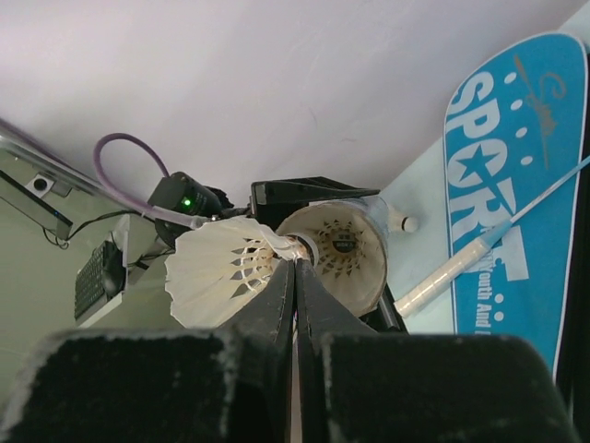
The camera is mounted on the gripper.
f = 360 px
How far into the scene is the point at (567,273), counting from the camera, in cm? 42
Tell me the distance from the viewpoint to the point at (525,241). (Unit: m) 0.48
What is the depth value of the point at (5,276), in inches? 41
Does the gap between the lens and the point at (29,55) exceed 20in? yep
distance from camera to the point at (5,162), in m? 0.70
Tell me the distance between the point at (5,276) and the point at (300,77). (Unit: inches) 41
